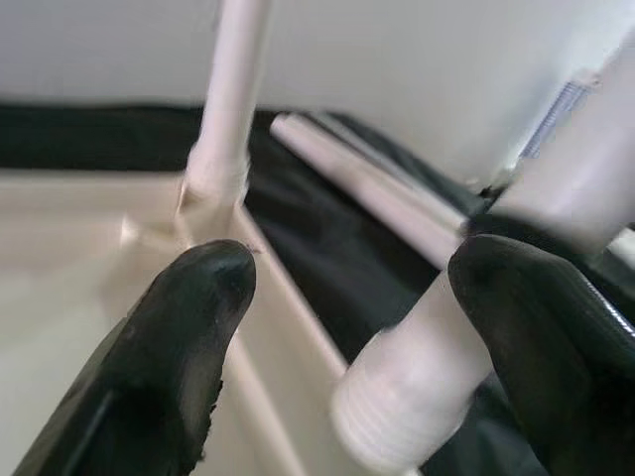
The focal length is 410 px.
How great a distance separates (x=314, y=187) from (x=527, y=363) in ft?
1.326

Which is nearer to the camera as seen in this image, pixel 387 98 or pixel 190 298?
pixel 190 298

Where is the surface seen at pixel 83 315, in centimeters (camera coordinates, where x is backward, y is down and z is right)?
(-21.3, 4.4, -12.7)

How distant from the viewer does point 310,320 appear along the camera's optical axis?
0.838 ft

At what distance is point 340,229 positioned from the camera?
0.407 m

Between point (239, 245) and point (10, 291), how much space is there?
183mm

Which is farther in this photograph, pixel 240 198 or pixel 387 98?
pixel 387 98

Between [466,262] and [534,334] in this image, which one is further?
[466,262]

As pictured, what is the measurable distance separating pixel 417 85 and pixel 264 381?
0.830 m

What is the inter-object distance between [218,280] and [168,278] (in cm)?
1.2

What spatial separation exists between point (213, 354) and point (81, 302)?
0.184m

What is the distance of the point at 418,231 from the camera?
1.359 feet

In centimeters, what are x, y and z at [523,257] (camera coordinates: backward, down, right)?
(-7.7, 0.4, 3.9)

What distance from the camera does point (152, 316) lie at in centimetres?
6.3

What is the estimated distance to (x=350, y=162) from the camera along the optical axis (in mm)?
501

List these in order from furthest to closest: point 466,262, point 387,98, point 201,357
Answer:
point 387,98 > point 466,262 > point 201,357

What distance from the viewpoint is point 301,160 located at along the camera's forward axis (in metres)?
0.516

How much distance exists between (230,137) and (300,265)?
0.384 feet

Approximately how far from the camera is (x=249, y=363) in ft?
0.722

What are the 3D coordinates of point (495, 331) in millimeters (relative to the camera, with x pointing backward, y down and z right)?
(-81, 20, 36)

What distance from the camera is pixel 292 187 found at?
0.448 meters

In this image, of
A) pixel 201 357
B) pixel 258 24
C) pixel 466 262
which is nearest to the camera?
pixel 201 357

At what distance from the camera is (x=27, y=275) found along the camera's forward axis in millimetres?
221
